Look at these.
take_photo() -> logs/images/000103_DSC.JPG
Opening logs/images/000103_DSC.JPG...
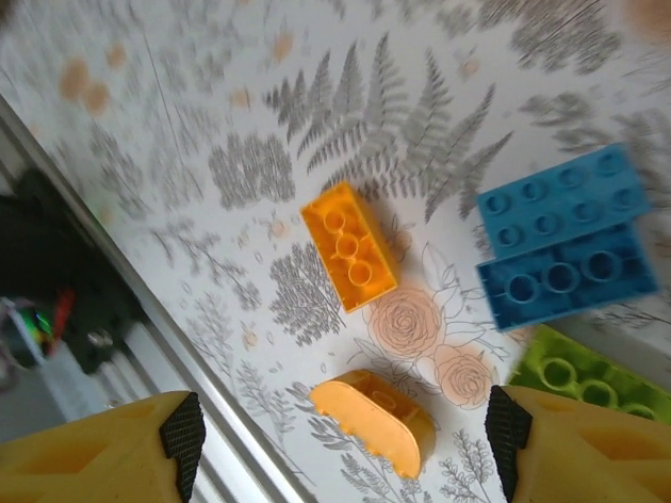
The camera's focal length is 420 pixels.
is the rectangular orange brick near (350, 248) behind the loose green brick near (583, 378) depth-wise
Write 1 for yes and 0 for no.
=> 1
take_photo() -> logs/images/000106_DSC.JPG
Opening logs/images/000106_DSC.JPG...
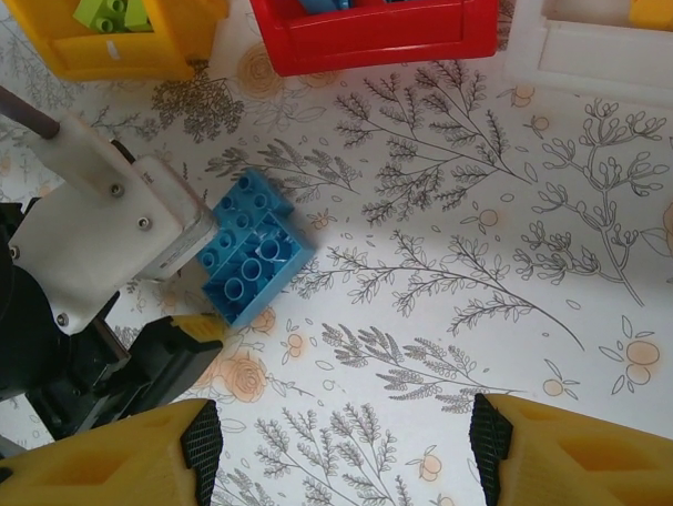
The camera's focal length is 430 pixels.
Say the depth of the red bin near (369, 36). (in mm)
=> 216
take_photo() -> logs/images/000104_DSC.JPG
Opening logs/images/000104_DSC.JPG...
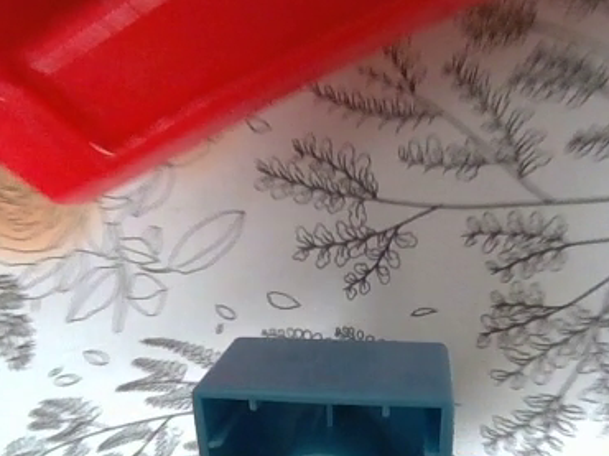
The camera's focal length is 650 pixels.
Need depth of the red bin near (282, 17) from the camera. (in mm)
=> 91
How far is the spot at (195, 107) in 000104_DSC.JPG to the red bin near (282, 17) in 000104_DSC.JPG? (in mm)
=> 20
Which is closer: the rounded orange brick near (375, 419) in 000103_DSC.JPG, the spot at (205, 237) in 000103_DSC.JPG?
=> rounded orange brick near (375, 419) in 000103_DSC.JPG
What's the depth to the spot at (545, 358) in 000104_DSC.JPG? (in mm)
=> 122
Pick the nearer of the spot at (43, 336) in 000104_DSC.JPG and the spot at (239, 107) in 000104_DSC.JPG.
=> spot at (239, 107) in 000104_DSC.JPG
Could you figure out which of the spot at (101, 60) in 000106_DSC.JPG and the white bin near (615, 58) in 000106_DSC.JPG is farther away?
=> spot at (101, 60) in 000106_DSC.JPG
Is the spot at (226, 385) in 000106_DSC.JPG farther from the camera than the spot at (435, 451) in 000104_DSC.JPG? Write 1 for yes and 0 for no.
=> 1
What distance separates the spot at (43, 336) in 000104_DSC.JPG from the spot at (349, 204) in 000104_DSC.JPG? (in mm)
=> 80
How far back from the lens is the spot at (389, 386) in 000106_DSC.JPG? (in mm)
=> 237
